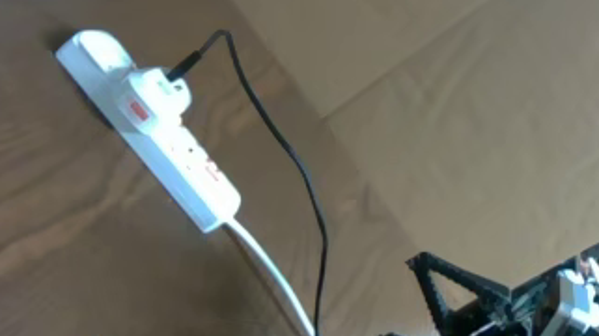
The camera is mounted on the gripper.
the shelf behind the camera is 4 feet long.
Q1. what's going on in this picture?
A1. a white power strip with a plug in it lies on a brown wood-look surface, with a tan surface beside it and part of a black gripper at the lower right.

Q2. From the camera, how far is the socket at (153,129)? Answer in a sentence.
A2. The depth is 55.4 centimetres.

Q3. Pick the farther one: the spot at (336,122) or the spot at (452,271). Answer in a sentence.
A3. The spot at (336,122) is further.

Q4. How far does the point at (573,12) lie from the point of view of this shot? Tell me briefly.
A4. Estimated at 81.3 centimetres.

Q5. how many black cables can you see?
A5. just one

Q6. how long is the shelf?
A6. 4 feet

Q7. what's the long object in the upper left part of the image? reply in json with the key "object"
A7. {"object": "white power strip"}

